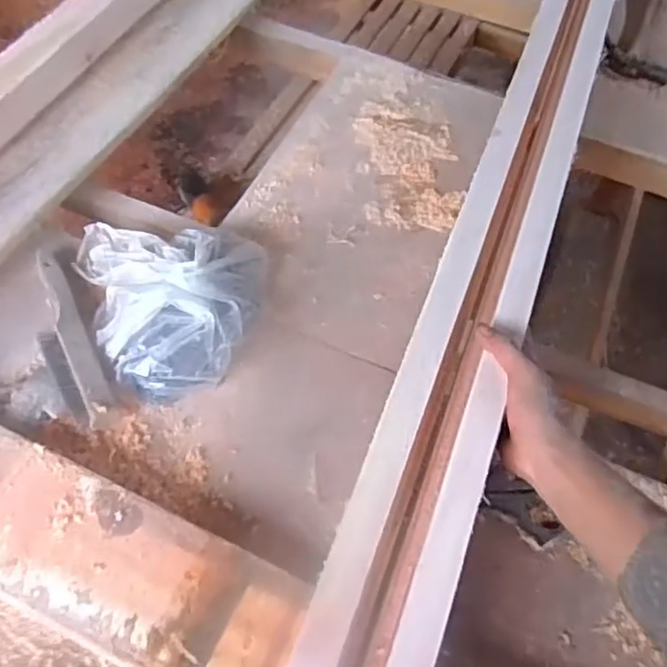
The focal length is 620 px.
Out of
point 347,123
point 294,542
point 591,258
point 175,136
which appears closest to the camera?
point 294,542

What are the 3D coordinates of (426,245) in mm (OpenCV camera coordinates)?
(123, -116, 815)

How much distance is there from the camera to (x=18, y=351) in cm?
69.0

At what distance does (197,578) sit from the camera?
1.782ft

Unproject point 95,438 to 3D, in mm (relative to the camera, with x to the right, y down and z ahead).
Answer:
(-244, 107, 636)

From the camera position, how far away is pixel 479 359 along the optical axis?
0.56 metres

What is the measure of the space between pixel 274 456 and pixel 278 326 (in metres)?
0.16

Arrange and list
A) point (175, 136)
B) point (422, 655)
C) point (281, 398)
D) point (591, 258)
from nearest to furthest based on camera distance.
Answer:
point (422, 655) < point (281, 398) < point (591, 258) < point (175, 136)

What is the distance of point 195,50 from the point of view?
0.93m

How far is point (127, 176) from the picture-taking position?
1.95 m

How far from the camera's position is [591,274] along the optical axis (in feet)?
5.78

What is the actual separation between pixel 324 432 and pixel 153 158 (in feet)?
5.31

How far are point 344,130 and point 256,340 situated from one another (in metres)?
0.37

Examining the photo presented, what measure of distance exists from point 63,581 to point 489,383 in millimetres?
409

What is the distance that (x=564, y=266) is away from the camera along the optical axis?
1.77 metres

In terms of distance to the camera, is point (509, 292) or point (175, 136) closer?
point (509, 292)

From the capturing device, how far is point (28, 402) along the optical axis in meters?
0.64

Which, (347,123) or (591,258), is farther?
(591,258)

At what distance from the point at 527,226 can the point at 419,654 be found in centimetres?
43.5

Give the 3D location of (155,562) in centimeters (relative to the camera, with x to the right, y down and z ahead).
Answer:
(-15.7, 20.3, 54.8)

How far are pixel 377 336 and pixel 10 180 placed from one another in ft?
1.62

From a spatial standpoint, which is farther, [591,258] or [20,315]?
[591,258]

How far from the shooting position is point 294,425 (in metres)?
0.66
